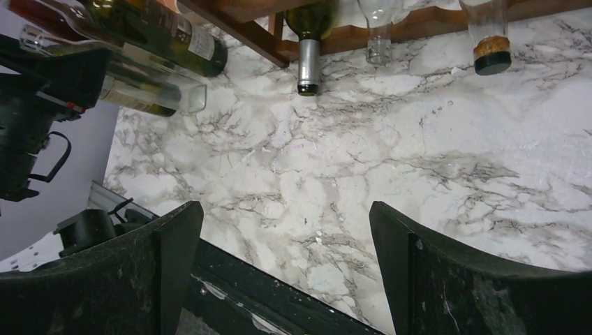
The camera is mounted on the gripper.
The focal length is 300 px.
What are the camera-frame x, y, z coordinates of the wine bottle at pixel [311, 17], in cm? The axes are x right, y down, z forward.
(1.8, -19.2, 38.2)
Give the coordinates of the white label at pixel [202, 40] relative to where the fingertips meet when the gripper is closed, in cm, camera axes x right, y down, z forward.
(-14.9, -23.0, 34.1)
